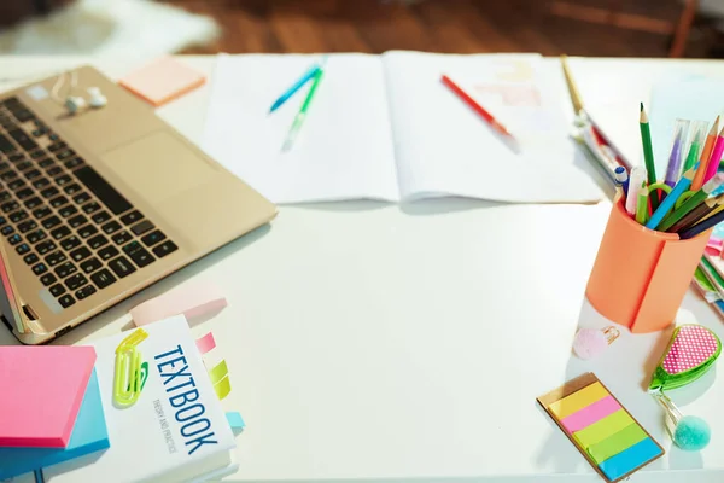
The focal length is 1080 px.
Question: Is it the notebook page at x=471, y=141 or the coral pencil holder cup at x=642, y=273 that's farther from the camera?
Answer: the notebook page

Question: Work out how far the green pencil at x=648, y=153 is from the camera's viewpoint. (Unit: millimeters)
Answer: about 929 mm

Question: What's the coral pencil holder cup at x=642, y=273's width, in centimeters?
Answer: about 8.5 cm

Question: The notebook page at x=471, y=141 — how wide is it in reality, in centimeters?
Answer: about 17.3 cm

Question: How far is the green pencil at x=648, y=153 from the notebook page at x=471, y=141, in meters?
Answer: about 0.300 m

